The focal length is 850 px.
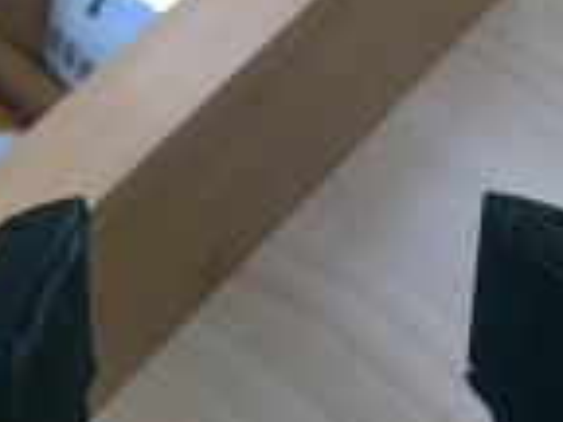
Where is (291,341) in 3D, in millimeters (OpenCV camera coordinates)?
(2, 37, 241)

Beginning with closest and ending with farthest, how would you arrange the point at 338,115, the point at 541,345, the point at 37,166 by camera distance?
the point at 541,345 → the point at 37,166 → the point at 338,115

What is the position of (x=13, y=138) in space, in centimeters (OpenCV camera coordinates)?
(-6.7, -1.8, 20.7)

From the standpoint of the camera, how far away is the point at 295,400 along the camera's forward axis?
0.234 m

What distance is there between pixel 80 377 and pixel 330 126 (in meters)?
0.157

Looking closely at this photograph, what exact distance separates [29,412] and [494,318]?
0.173 feet

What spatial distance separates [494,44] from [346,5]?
9.6 centimetres

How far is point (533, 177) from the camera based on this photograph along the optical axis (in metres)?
0.259

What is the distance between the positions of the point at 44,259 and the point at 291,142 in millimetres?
145

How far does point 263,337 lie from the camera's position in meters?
0.242

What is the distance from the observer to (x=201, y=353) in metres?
0.241

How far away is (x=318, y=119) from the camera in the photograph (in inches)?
9.02

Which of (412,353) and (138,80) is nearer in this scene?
(138,80)

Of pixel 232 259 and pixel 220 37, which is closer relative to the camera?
pixel 220 37

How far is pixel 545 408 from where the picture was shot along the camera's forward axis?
0.288ft

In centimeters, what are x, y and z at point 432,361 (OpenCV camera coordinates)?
(4.1, 4.1, 23.7)

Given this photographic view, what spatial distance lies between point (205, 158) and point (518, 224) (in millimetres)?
106

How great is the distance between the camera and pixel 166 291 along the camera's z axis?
0.721ft

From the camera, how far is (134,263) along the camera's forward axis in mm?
195

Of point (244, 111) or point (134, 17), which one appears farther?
point (134, 17)

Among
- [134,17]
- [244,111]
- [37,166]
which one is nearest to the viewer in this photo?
[37,166]

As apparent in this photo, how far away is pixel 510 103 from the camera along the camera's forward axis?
10.64 inches

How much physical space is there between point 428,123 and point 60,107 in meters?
0.130
